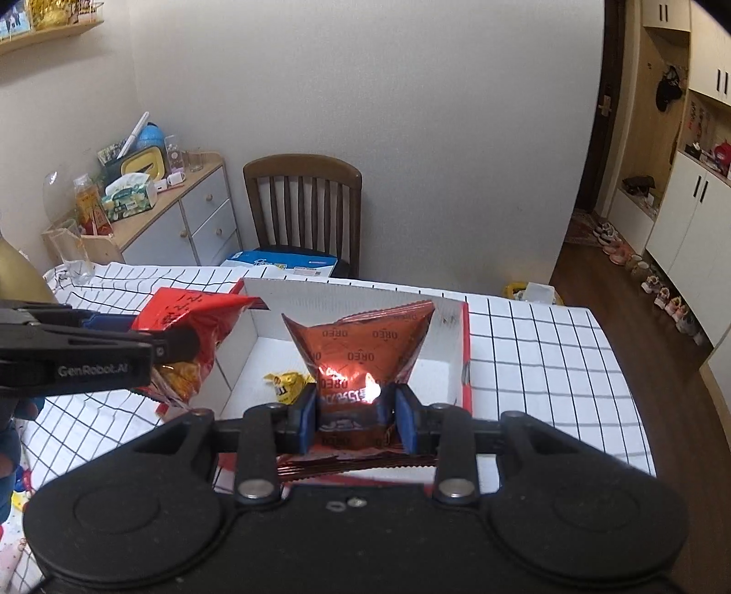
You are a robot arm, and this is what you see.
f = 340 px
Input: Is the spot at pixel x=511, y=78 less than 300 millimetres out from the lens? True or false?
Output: False
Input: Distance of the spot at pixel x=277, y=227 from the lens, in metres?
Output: That's 1.230 metres.
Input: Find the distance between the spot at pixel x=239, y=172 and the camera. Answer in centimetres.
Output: Roughly 110.3 centimetres from the viewpoint.
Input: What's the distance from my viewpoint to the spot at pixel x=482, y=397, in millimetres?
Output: The camera is 393 millimetres from the spot at pixel x=482, y=397.
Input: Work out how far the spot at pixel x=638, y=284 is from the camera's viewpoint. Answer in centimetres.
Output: Close to 175.4 centimetres.
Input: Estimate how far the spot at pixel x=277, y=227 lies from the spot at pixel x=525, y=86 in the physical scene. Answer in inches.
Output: I get 39.5 inches.
